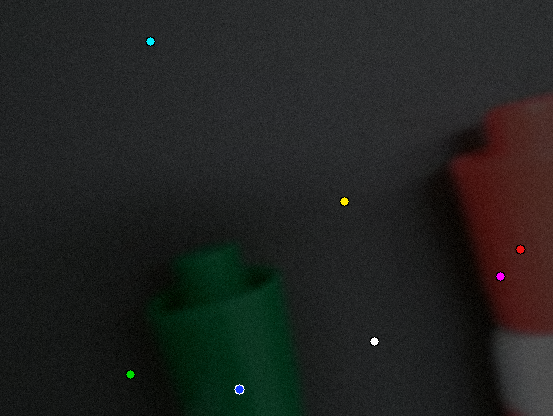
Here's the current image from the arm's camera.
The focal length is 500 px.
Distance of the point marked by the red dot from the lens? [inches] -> 2.4
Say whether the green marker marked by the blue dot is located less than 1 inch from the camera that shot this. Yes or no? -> no
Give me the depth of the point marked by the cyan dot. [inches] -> 2.9
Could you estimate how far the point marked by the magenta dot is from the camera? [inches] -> 2.5
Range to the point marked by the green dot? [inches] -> 3.3
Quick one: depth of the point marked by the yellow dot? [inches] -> 3.0
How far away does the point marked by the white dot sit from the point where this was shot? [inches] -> 3.1
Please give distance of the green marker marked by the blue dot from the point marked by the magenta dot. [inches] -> 1.5
